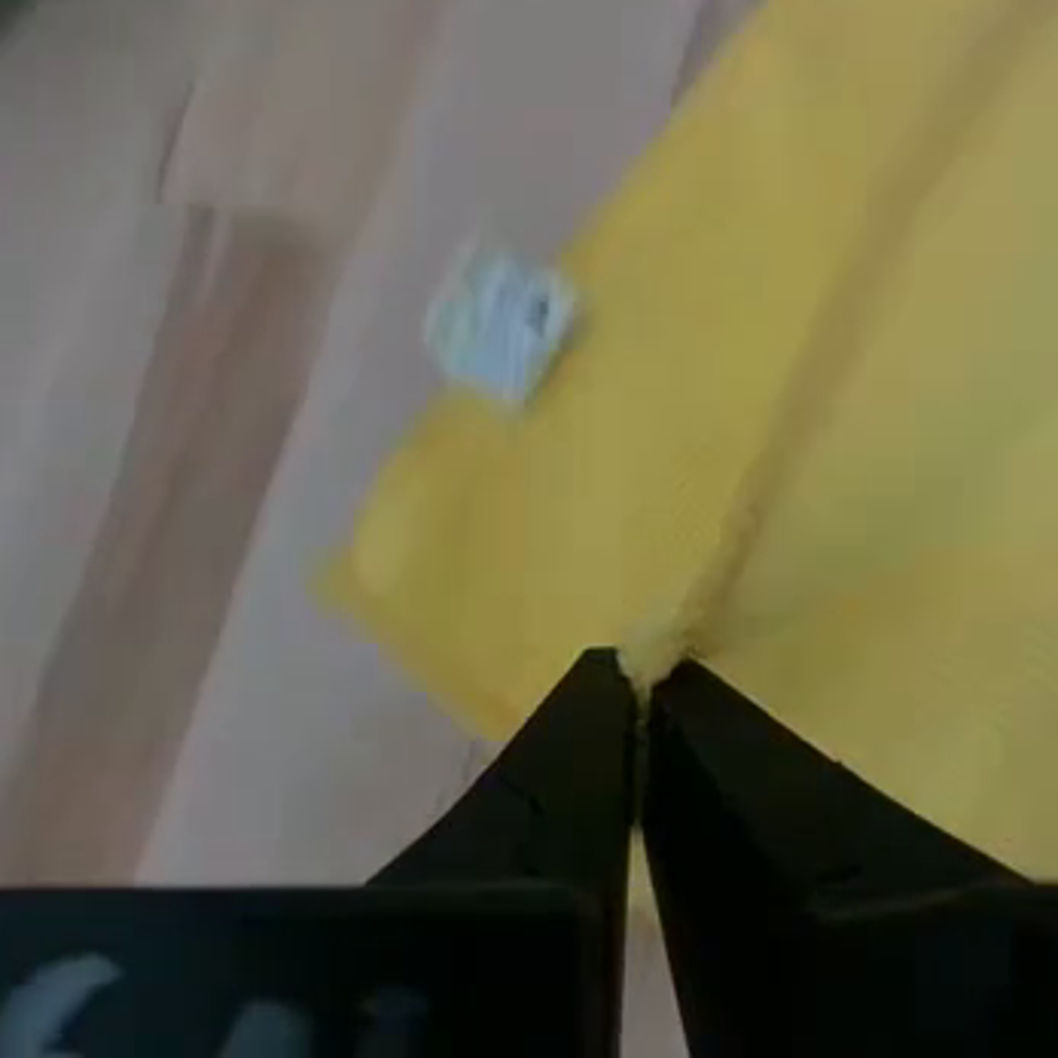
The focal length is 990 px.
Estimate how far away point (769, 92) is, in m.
0.16
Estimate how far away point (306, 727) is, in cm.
15.6
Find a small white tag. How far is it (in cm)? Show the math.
Position in the image: (501, 309)
Edges: (436, 293), (556, 353)
Apparent size = sqrt((556 - 436)^2 + (353 - 293)^2) = 134 px
Physical size ≈ 2.3 cm
Distance from the camera = focal length * physical size / apparent size = 990 * 2.3 / 134 = 17.0 cm
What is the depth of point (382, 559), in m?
0.16
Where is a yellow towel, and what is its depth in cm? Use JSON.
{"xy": [1001, 446], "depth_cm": 14.8}
